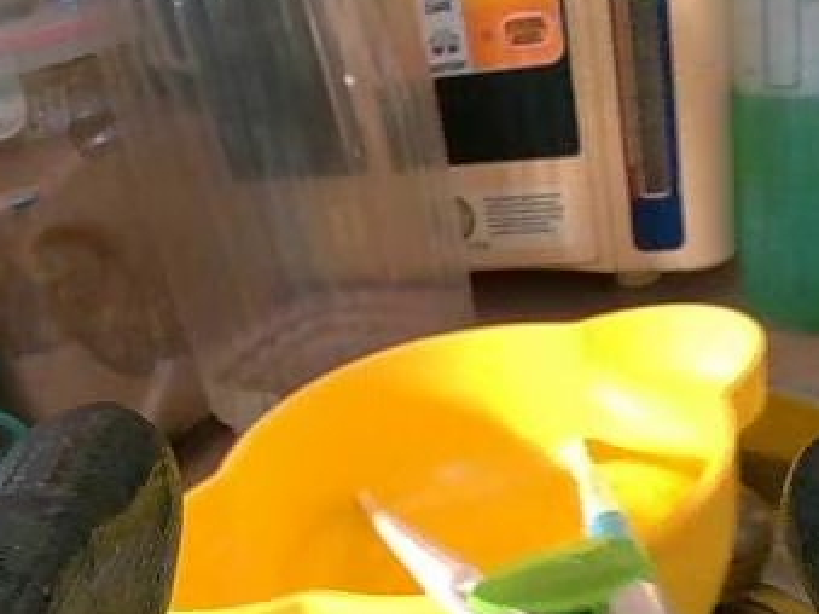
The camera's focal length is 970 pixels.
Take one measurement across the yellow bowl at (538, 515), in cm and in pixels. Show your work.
True span ≈ 10.5 cm
Endpoints: (236, 448), (729, 558)
Span in pixels = √((729 − 236)² + (558 − 448)²) = 505 px
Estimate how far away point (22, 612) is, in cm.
6.6
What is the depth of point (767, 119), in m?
0.30
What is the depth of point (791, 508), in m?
0.10
